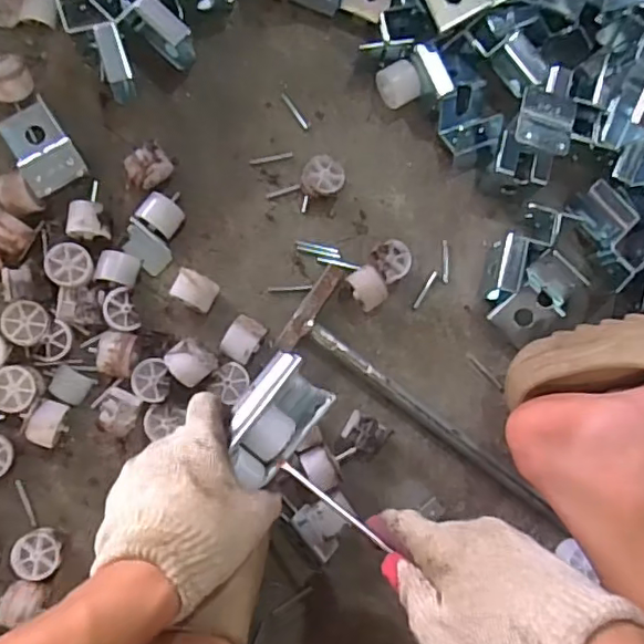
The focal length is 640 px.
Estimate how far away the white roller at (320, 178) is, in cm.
55.3
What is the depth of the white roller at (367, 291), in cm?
54.3
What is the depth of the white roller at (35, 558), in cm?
49.5
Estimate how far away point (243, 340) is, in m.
0.51
